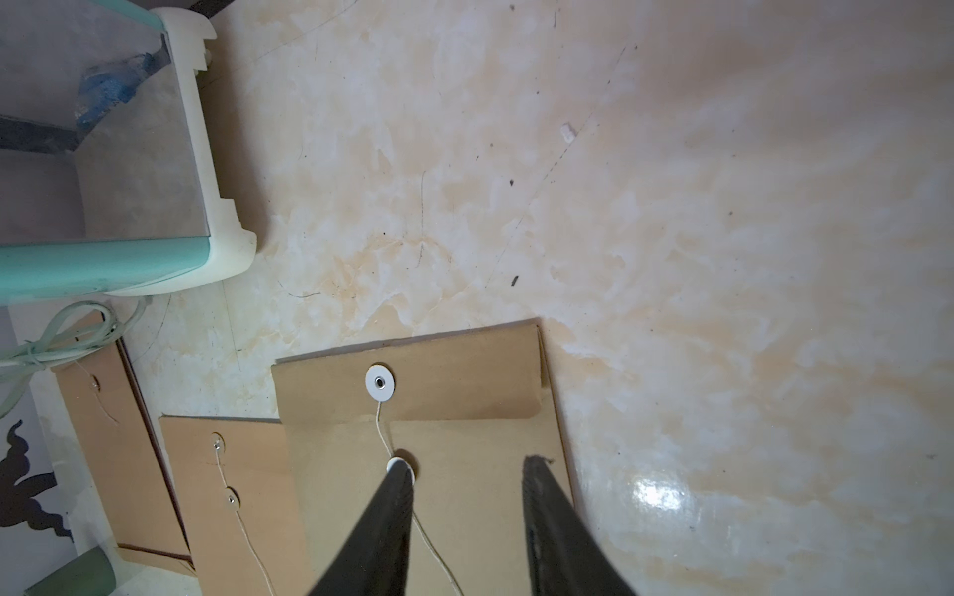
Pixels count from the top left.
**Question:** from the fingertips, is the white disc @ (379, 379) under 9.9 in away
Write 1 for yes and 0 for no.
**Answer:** 1

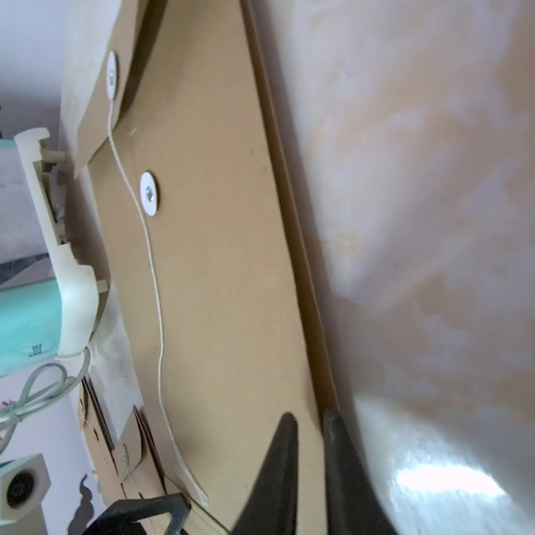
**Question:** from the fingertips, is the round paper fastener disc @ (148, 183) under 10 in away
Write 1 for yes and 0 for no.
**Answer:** 1

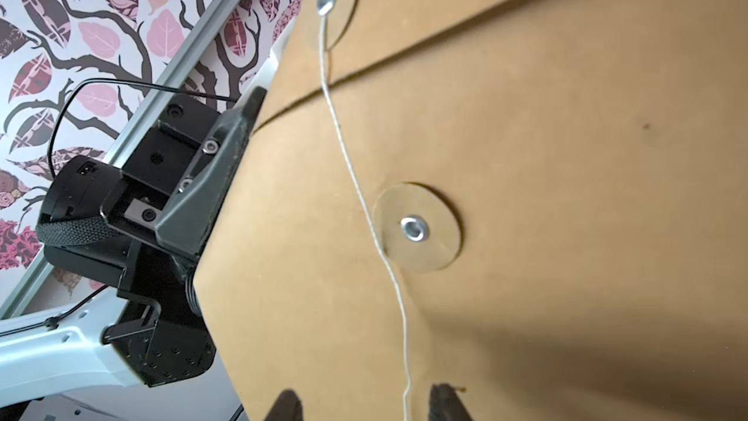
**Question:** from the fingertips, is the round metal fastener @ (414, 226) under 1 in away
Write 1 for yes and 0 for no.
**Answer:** 0

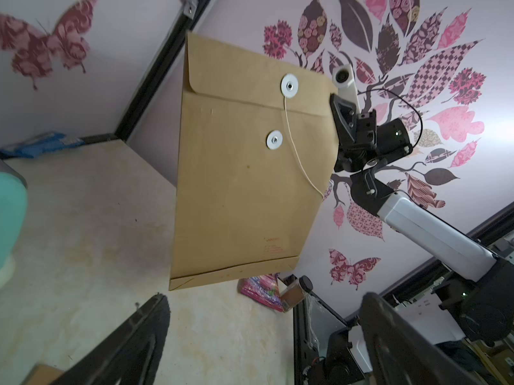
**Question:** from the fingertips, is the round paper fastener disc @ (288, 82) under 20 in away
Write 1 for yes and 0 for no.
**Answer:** 1

